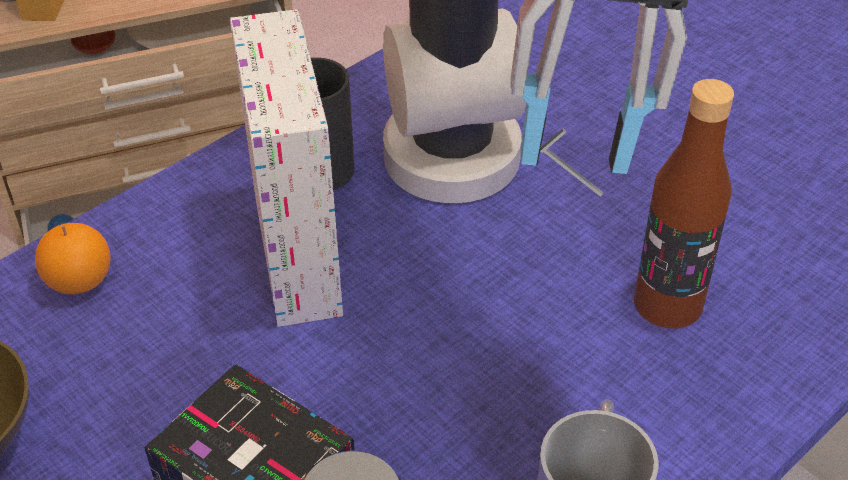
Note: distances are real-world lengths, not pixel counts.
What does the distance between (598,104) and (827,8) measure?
327 mm

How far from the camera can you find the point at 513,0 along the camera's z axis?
135.8 cm

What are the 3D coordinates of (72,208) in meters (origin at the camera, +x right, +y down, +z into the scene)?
(-0.704, -0.063, 2.368)

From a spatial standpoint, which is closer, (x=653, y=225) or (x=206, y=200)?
(x=653, y=225)

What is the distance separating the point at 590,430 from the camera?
82.4 cm

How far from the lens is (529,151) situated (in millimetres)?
761

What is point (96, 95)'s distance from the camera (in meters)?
2.045

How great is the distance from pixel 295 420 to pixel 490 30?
1.298ft

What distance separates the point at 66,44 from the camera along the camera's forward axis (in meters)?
2.159

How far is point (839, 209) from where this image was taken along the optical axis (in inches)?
43.74

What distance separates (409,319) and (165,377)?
0.210 meters

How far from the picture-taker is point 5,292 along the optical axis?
40.99 inches

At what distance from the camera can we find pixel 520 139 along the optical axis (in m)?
1.135

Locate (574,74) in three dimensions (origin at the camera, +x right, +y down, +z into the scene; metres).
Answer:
(0.160, -0.176, 1.259)

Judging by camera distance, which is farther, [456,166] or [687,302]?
[456,166]

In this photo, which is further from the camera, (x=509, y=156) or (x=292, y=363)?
(x=509, y=156)

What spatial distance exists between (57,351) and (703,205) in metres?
0.543
